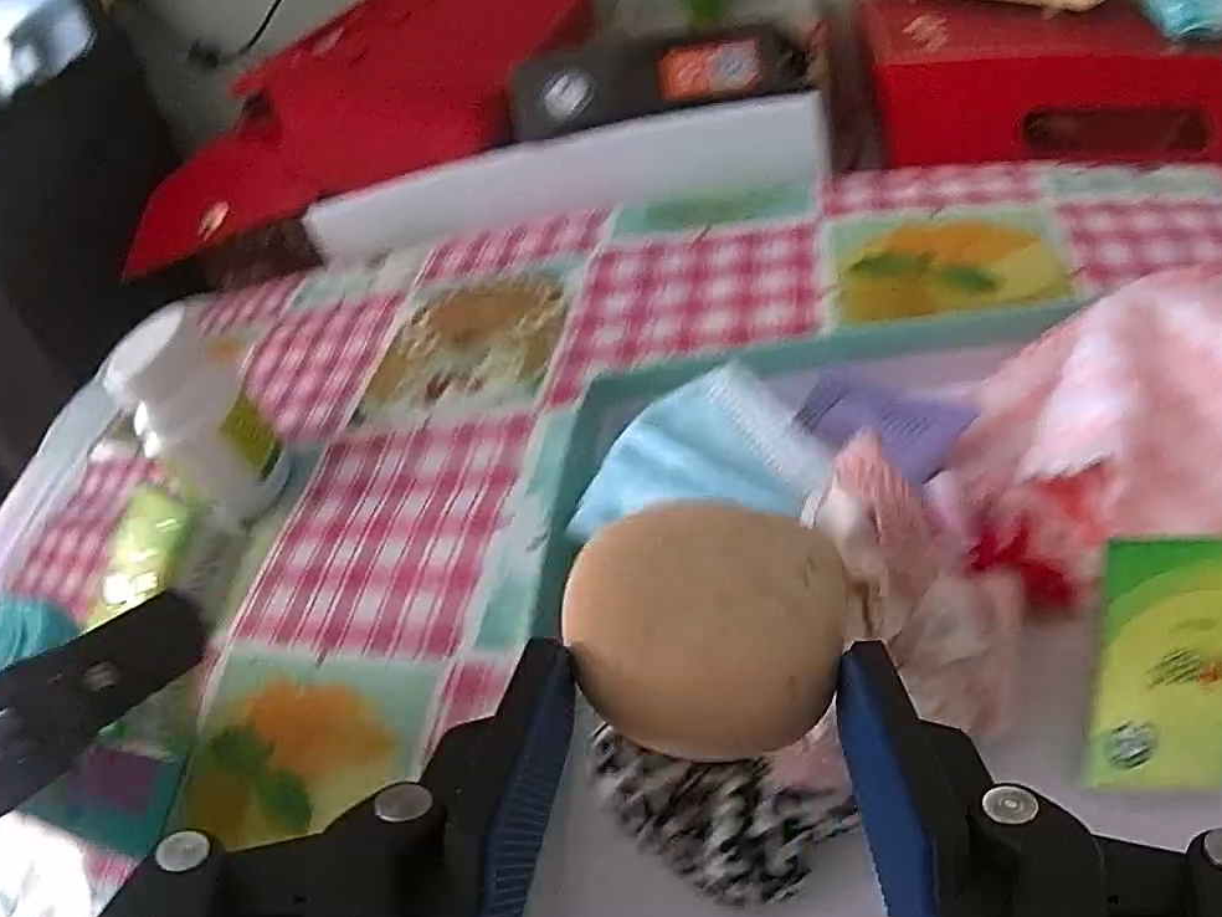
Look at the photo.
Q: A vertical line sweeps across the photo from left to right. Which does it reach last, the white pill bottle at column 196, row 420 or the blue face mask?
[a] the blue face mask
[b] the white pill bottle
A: a
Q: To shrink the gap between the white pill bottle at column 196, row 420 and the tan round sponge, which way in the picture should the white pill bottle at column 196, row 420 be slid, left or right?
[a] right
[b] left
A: a
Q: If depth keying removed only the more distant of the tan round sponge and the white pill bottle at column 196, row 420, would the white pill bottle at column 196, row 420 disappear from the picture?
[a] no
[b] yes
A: b
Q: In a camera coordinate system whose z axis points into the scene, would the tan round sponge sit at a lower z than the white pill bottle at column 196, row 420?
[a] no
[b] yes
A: b
